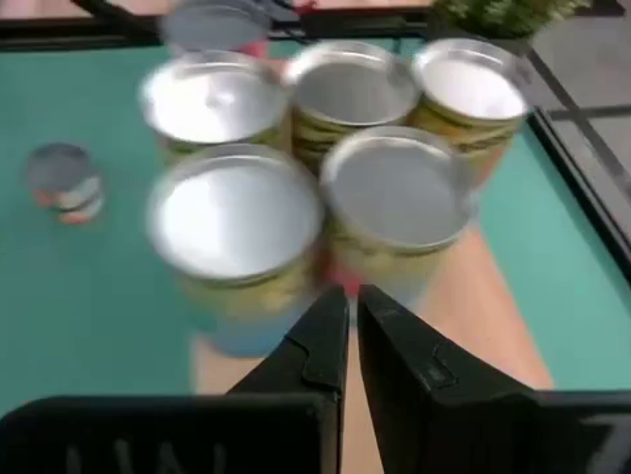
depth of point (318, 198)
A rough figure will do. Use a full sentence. Point (318, 198) lies at roughly 18 cm from the camera.
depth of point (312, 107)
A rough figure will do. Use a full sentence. Point (312, 107) lies at roughly 21 cm from the camera.
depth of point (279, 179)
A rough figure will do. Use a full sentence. Point (279, 179) lies at roughly 18 cm from the camera.
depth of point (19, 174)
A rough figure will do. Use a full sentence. Point (19, 174) lies at roughly 47 cm from the camera.
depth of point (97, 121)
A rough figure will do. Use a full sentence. Point (97, 121) lies at roughly 52 cm from the camera.
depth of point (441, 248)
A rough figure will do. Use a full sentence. Point (441, 248) lies at roughly 17 cm from the camera.
